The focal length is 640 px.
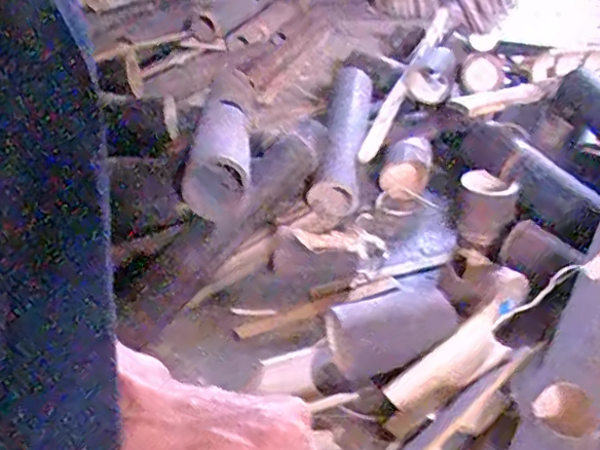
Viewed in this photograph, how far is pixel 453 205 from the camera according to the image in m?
0.955

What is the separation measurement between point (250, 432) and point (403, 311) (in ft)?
1.604

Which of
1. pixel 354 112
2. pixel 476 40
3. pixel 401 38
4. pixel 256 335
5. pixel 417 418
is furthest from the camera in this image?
pixel 401 38

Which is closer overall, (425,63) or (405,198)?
(405,198)

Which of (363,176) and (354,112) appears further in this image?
(354,112)

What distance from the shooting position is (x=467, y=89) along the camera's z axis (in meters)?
1.232

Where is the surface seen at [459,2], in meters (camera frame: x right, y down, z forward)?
(0.469, -0.653, 1.871)

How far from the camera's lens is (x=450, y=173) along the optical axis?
97.7 cm

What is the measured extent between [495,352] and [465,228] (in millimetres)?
288

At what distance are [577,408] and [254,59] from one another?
1.112 metres

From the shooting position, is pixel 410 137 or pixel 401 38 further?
pixel 401 38

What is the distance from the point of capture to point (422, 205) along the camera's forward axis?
993 millimetres

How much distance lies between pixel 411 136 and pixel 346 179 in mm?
192

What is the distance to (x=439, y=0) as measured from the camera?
1.896m

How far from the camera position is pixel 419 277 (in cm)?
85.7

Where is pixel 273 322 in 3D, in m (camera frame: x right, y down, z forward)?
(-0.032, 0.119, 0.788)

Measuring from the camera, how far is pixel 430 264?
887 mm

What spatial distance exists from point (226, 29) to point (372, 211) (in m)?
0.729

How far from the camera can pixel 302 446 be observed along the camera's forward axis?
0.287 metres

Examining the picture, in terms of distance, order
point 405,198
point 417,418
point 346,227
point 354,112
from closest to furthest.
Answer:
point 417,418, point 346,227, point 405,198, point 354,112

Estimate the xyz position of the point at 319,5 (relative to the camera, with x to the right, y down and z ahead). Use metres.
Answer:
(0.055, -0.633, 1.849)

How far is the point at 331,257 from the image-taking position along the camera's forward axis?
0.867 meters

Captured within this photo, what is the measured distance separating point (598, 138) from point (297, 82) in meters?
0.686
